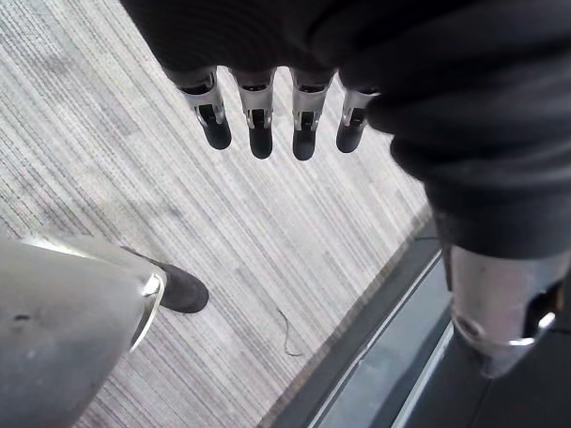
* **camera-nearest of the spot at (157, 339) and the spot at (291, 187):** The spot at (157, 339).
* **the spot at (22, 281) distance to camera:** 12.8 cm.
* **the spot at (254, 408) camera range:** 52.5 cm.
